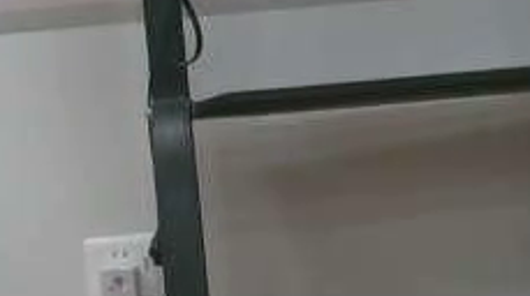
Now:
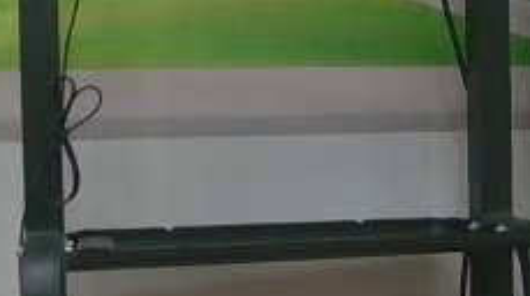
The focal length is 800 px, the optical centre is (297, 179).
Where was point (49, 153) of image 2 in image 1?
[175, 20]
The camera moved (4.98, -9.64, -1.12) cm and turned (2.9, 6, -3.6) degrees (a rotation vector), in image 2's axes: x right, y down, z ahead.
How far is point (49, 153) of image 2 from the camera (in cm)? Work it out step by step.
Match in image 1: (175, 20)
Lens distortion: small
Without the rotation = (175, 20) rotated by (-2.9, -6, 3.6) degrees = (98, 49)
Disparity in y = 49 - 153 = -104 px
Pixels from centre = 49 - 179 = -130 px
Depth = (focal length * move down - pixels from centre * move ahead) / disparity = (800 * (-9.64) - (-130) * (-1.12)) / (-104) = (-7712 - 145.6) / (-104) = -7857.6 / (-104) = 75.6 cm
